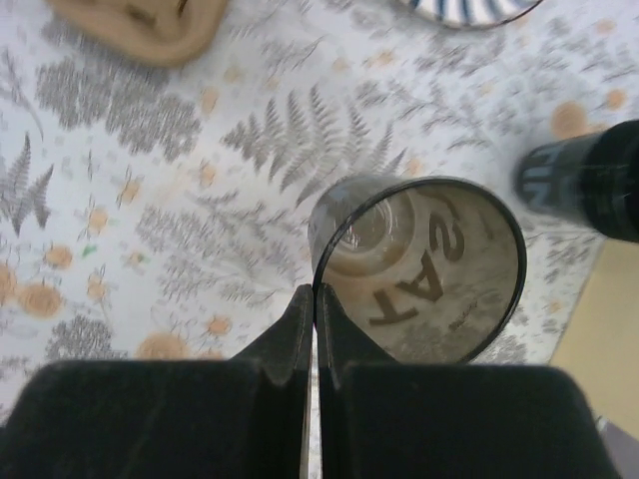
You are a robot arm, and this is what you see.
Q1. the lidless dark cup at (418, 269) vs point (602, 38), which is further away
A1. point (602, 38)

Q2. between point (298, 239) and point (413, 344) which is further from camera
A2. point (298, 239)

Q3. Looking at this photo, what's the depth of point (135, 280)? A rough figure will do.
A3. 13 inches

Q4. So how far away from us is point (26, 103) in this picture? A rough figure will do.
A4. 11 inches

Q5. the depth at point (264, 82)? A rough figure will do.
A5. 12 inches

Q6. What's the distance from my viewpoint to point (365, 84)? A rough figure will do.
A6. 13 inches

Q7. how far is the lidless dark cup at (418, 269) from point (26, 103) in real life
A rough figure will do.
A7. 12 inches

